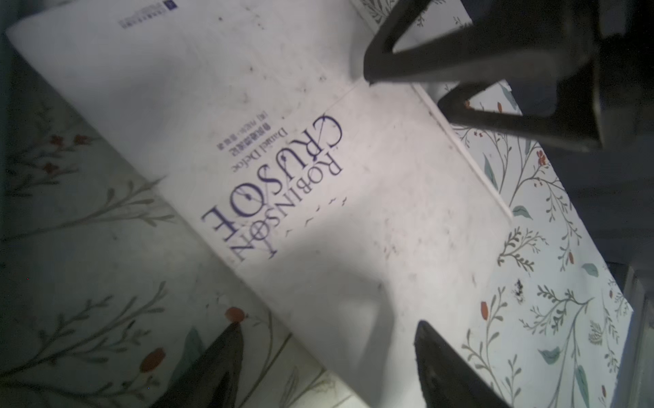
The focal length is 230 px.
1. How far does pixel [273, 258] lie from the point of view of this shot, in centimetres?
The camera is 10.3 centimetres from pixel [273, 258].
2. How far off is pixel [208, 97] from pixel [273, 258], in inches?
They're about 2.9 inches apart.
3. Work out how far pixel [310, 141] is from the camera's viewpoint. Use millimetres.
113 millimetres, roughly.
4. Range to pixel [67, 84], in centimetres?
It's 8.6 centimetres away.
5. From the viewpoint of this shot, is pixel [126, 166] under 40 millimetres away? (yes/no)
No
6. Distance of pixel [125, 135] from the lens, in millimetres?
Somewhere near 91 millimetres.
